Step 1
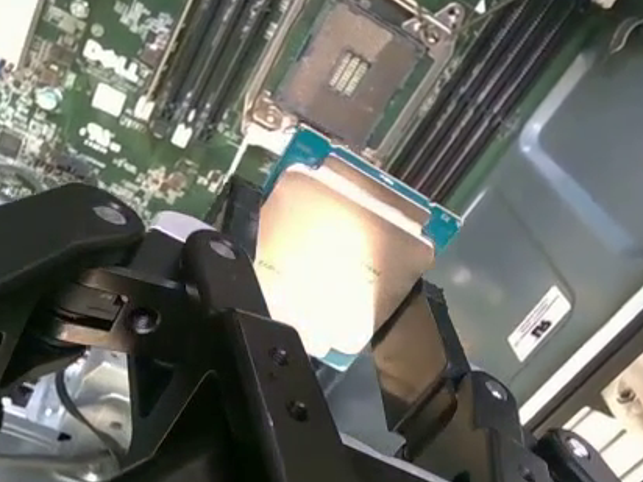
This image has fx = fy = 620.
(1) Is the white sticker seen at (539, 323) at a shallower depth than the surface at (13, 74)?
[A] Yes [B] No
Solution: A
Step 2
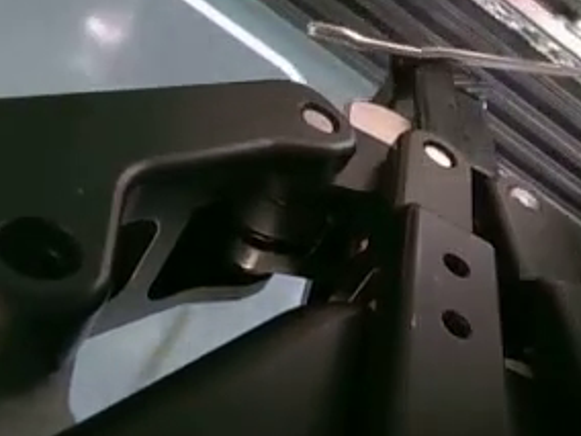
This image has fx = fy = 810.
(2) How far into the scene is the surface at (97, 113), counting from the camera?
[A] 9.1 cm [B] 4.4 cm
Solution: A
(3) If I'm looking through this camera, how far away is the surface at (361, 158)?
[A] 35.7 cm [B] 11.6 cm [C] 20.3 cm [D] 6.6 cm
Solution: B
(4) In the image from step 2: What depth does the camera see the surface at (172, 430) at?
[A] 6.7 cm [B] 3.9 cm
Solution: A
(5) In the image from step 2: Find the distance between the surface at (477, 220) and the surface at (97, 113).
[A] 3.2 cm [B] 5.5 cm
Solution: B
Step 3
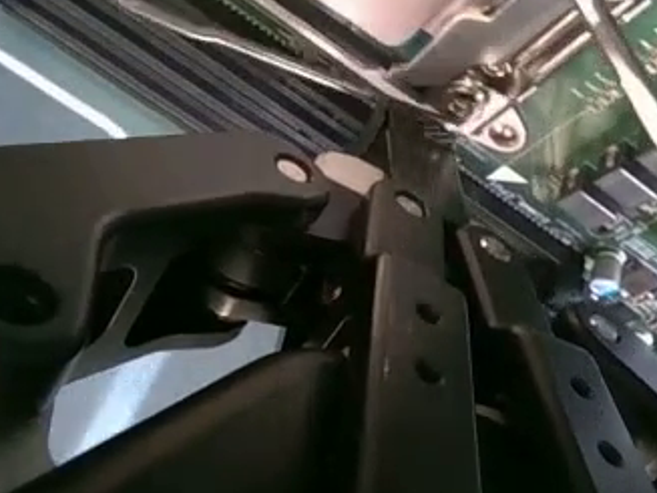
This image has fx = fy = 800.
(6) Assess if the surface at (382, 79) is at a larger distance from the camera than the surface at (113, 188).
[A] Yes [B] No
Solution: A
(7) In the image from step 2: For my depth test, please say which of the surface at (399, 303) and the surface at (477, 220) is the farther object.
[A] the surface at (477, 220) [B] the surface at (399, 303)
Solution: A
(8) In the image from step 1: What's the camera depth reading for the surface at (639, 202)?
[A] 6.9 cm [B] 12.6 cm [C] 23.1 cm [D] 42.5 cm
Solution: C
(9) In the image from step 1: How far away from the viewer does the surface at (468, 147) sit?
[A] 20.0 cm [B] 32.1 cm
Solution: B
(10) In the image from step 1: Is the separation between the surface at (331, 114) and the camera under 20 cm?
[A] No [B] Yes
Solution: A
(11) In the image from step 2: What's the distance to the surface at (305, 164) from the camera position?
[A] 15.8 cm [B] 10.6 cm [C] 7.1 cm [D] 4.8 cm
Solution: B
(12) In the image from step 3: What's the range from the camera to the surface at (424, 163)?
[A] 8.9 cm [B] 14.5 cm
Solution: B
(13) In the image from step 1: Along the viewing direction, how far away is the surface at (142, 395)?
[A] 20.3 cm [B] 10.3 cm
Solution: B
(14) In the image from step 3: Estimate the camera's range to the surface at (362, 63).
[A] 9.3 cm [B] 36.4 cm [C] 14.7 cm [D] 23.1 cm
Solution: C
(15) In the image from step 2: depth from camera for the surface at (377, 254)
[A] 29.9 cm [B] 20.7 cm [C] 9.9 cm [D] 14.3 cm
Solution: C
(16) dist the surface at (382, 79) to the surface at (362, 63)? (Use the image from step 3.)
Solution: 0.5 cm
